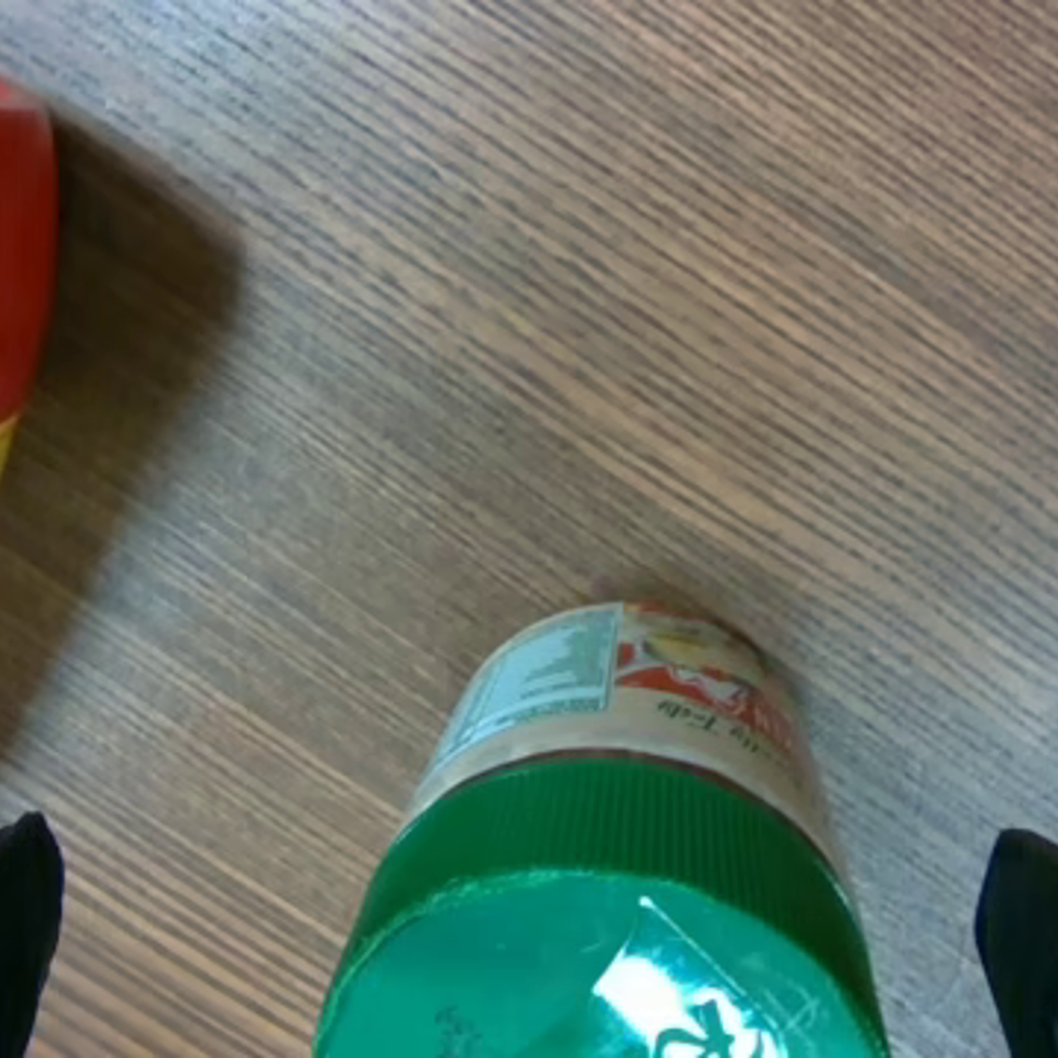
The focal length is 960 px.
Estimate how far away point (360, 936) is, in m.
0.110
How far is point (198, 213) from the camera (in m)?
0.170
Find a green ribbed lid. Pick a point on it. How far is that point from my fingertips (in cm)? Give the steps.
Where the fingertips would meet: at (518, 876), depth: about 9.5 cm
Green ribbed lid: at (609, 921), depth: about 10.0 cm
Forward = object depth - fingertip depth = 10.0 - 9.5 = 0.5 cm
Right of the fingertips: about 1.0 cm
Down from the fingertips: about 0.7 cm
Total distance = sqrt(forward^2 + right^2 + down^2) = sqrt(0.5^2 + 1.0^2 + 0.7^2) = 1.3 cm
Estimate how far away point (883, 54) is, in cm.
14.7
